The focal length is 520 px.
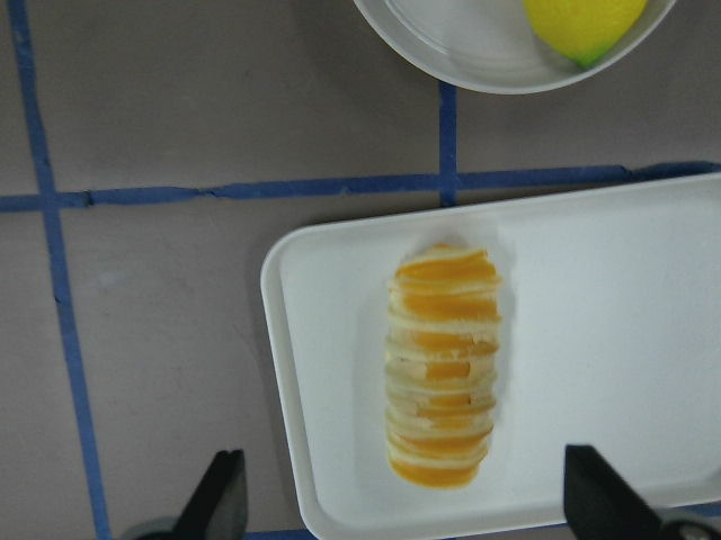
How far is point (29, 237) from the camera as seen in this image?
312mm

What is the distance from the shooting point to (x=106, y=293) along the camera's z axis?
32.1 cm

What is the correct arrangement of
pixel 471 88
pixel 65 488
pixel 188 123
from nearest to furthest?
pixel 471 88
pixel 188 123
pixel 65 488

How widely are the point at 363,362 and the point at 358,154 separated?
12.9 centimetres

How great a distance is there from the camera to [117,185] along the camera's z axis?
306 mm

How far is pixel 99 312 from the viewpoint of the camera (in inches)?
12.73

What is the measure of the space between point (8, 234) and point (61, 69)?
10.3 cm

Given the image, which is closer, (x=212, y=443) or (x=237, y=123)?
(x=237, y=123)

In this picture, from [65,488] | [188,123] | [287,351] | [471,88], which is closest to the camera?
[471,88]

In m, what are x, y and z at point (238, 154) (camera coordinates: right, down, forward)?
(-0.072, -0.068, 0.304)

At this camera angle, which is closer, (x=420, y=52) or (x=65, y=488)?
(x=420, y=52)

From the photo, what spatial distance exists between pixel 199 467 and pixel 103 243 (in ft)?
0.52

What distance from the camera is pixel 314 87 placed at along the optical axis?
0.974ft

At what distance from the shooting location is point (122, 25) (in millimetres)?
287

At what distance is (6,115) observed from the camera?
0.30m

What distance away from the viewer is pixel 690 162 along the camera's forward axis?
310 mm

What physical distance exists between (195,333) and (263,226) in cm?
8.1

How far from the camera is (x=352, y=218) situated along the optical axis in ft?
1.03

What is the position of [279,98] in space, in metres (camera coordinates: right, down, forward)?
(-0.047, -0.099, 0.298)

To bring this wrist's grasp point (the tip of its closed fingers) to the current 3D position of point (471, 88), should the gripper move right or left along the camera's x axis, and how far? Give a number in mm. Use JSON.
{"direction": "right", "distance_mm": 45}

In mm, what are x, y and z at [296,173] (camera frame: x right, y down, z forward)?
(-38, -58, 307)

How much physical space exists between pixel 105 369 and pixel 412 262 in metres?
0.21

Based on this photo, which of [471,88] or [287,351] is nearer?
[471,88]

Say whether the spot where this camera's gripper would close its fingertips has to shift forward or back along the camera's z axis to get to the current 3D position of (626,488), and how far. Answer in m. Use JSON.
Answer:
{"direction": "back", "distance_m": 0.042}

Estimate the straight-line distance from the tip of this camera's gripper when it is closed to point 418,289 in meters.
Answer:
0.14

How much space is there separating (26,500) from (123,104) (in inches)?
10.68

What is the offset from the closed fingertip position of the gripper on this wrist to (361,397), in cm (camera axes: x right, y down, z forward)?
(-1.3, 2.3, 17.6)
